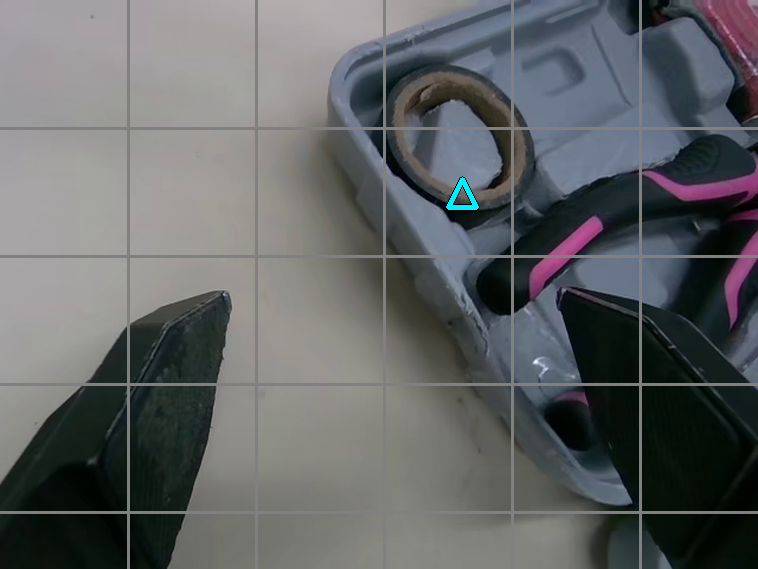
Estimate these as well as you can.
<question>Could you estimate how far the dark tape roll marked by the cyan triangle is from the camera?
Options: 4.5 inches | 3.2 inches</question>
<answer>4.5 inches</answer>
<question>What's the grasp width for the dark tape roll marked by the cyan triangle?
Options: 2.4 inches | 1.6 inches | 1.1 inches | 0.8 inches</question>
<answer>1.6 inches</answer>
